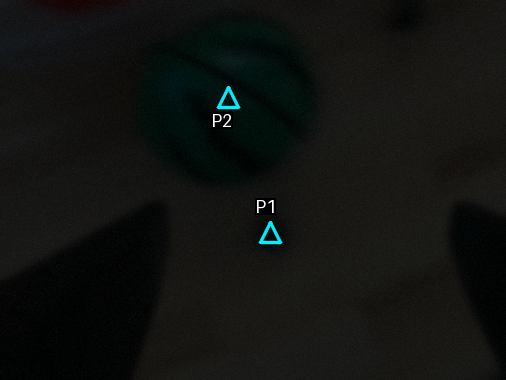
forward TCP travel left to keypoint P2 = 56 mm.
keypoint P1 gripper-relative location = 14 mm to the left / 57 mm down / 94 mm forward.
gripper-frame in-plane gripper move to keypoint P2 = 27 mm to the left / 17 mm up.
